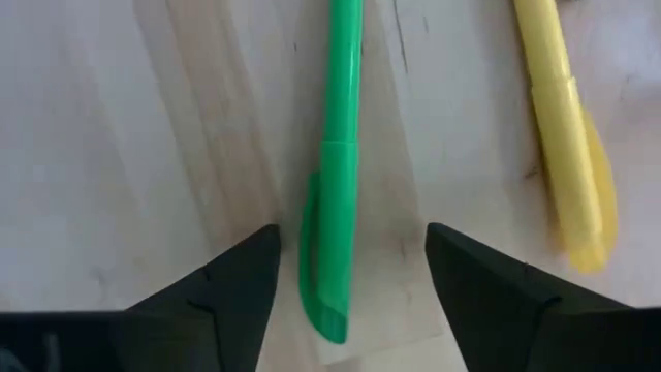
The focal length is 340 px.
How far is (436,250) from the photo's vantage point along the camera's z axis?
99 millimetres

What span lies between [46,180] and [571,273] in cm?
17.8

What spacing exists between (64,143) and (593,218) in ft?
0.55

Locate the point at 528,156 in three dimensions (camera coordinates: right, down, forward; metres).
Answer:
(0.066, -0.010, 0.112)

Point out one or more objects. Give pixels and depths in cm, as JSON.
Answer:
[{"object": "yellow marker", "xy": [567, 155], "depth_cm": 10.2}, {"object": "green pen", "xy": [338, 164], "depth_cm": 9.6}]

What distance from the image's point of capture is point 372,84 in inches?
4.14

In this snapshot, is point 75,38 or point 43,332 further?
point 75,38

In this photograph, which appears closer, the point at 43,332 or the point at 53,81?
the point at 43,332

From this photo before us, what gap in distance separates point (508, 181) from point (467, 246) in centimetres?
4.0

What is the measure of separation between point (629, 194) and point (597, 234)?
0.085ft

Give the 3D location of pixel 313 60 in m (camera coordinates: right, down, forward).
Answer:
(-0.005, -0.039, 0.104)

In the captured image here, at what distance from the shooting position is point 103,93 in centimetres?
10.1

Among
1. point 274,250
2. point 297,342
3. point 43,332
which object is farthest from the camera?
point 297,342

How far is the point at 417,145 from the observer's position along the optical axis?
109 millimetres

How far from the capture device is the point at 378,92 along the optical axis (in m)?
0.11

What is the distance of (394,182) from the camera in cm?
11.0

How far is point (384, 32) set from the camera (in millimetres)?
103

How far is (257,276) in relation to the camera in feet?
0.27
